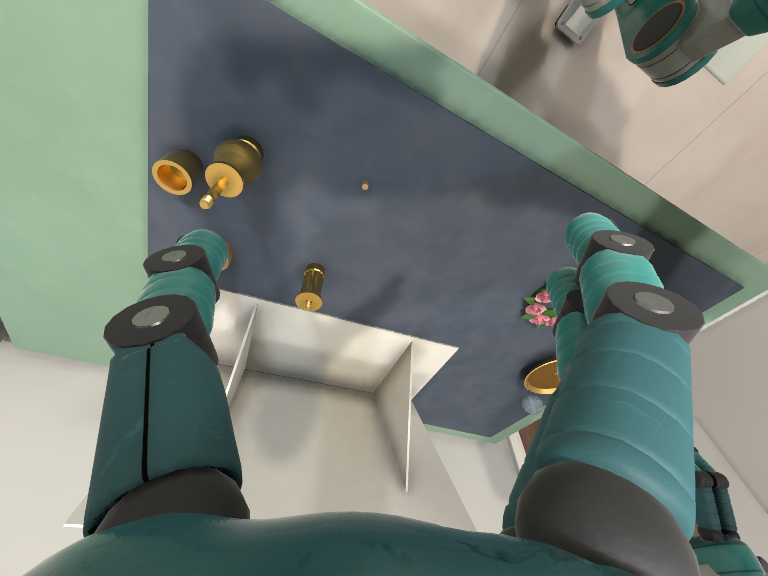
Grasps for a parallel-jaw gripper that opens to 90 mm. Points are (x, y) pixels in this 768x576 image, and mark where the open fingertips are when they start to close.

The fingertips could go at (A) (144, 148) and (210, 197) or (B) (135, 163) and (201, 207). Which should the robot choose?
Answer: A

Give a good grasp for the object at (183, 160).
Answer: [[158, 142], [209, 188]]

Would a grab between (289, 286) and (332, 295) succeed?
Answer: Yes

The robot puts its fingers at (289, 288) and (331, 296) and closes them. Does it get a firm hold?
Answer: Yes

